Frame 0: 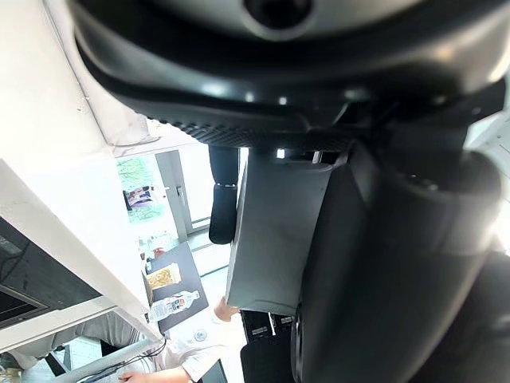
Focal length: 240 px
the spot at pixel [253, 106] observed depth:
2.0 in
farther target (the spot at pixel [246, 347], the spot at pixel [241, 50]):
the spot at pixel [246, 347]
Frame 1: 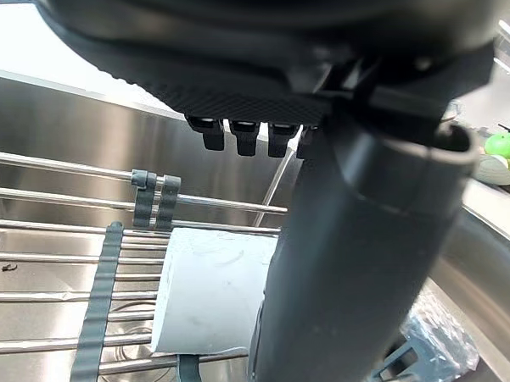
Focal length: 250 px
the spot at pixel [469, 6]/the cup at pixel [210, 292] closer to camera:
the spot at pixel [469, 6]
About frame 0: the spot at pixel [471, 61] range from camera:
1.7 in
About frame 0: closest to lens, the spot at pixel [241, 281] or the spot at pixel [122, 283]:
the spot at pixel [241, 281]
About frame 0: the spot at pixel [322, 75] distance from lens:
1.8 in
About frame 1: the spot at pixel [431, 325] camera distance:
7.1 in
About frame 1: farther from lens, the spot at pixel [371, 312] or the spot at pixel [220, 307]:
the spot at pixel [220, 307]
